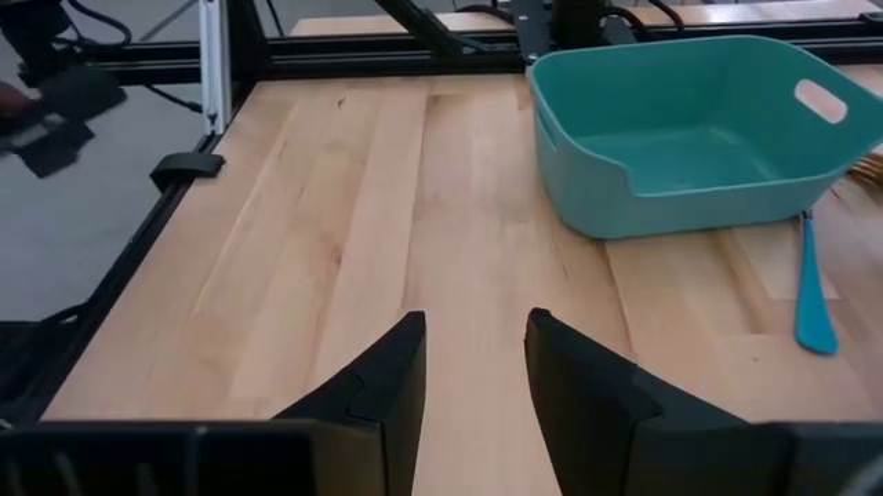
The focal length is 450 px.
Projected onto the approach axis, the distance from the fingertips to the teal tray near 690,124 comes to 31 cm.
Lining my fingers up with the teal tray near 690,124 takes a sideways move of 21 cm right.
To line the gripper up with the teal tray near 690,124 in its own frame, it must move 2 cm up.
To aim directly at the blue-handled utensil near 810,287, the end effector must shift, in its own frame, down.
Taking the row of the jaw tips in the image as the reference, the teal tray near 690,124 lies above it.
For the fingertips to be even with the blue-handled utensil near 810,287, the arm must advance 16 cm.
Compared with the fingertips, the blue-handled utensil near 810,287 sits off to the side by 22 cm right.
